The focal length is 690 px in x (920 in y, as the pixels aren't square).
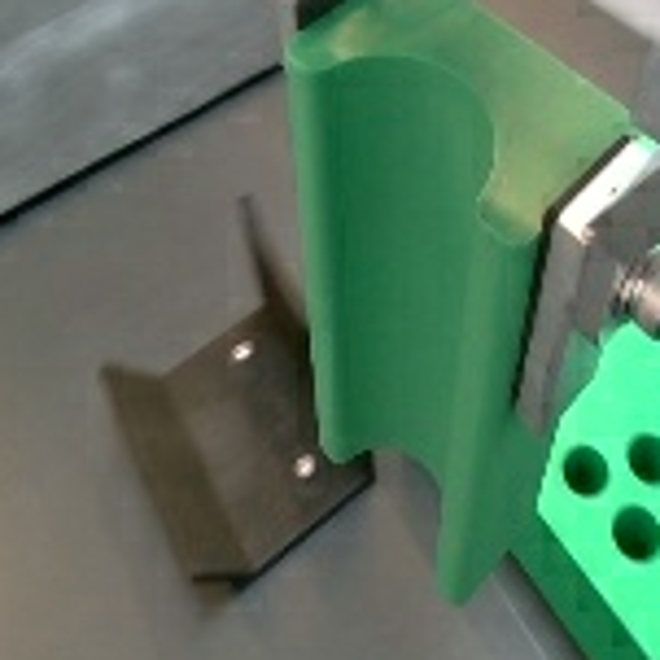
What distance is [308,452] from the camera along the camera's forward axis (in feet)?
1.266

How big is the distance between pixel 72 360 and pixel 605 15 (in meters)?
0.464

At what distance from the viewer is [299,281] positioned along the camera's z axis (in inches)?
18.14

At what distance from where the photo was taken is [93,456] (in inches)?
16.13

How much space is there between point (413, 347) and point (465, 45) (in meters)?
0.067

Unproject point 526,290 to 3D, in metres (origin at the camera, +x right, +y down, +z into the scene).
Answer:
(0.035, -0.005, 0.121)

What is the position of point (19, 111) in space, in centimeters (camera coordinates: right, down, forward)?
(-22.0, -11.6, 51.8)

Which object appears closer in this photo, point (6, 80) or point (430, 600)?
point (430, 600)

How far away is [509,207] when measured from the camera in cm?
11.7

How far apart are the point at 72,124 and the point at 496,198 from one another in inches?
18.53

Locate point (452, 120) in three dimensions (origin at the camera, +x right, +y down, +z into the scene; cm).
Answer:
(2.5, -3.2, 14.0)

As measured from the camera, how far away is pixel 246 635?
13.57 inches

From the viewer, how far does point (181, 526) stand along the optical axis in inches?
13.46

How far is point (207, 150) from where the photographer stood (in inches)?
21.10

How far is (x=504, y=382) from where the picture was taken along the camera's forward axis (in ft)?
0.452

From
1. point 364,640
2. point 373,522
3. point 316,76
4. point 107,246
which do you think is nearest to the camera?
point 316,76

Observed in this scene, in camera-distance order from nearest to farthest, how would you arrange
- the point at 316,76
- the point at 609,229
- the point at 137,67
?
the point at 609,229 < the point at 316,76 < the point at 137,67

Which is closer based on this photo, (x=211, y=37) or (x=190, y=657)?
(x=190, y=657)

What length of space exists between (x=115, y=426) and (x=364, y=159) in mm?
307

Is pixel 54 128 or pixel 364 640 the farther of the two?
pixel 54 128

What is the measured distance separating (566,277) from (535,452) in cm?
6.1

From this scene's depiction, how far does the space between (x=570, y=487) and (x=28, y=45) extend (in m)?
0.438

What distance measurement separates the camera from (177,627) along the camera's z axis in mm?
352
